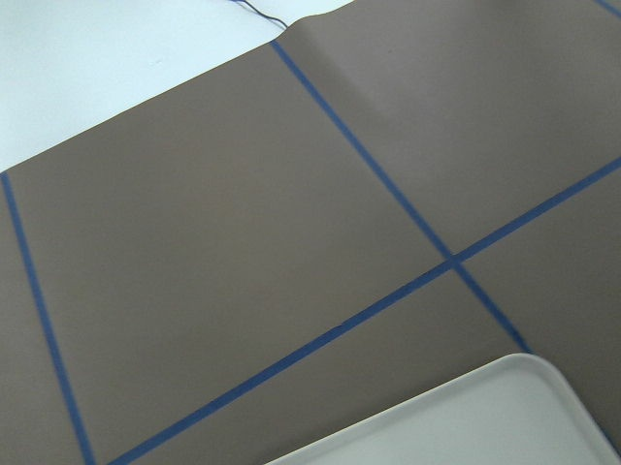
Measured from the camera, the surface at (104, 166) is 0.565 metres away.
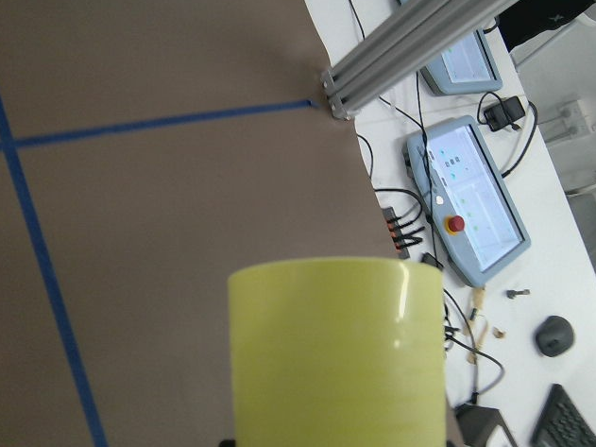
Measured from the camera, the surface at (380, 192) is 0.740 metres away.
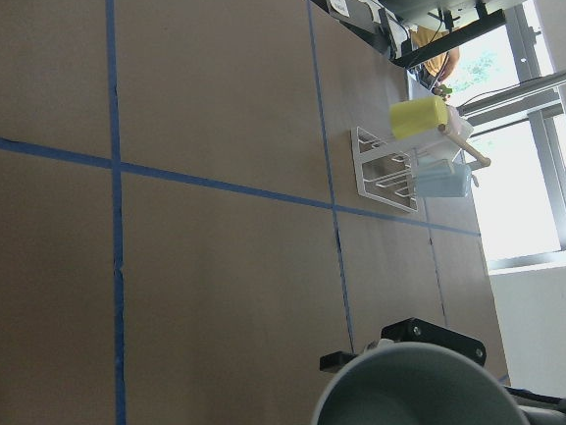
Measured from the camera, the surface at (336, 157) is 0.794 metres away.
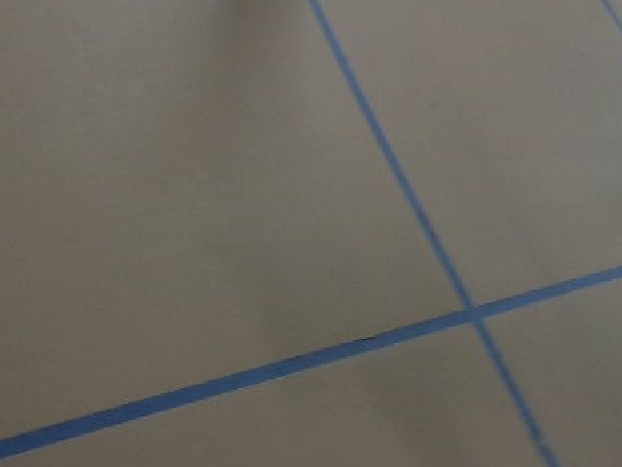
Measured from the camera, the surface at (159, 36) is 0.562 metres away.
